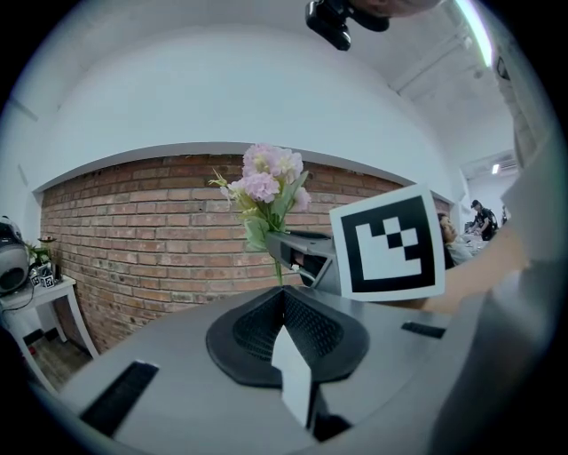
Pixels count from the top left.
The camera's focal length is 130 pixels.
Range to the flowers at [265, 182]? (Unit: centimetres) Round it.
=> 15 centimeters.
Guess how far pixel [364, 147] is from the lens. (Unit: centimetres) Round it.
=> 60 centimeters.
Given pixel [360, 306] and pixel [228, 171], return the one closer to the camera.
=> Pixel [360, 306].
